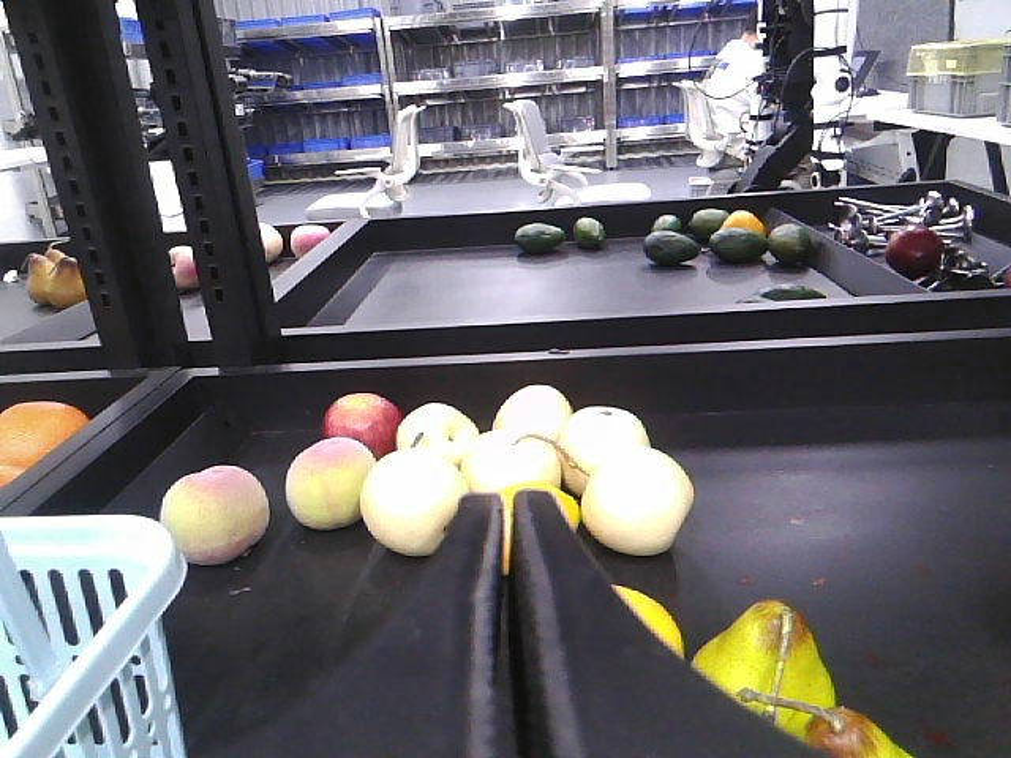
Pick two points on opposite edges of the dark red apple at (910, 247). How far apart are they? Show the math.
Physical span ≈ 7.8 cm
Edge pixels: (895, 232), (934, 271)
Span in the image = √((934 − 895)² + (271 − 232)²) = 55 px
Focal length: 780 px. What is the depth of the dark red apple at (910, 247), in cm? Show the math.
Distance = focal length × physical span / span in the image = 780 × 7.8 / 55 = 110.6 cm
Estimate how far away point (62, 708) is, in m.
0.28
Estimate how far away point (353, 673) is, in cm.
7.1
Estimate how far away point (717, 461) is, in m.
0.71
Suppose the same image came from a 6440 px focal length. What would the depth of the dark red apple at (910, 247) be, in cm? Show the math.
Distance = focal length × physical span / span in the image = 6440 × 7.8 / 55 = 913.3 cm
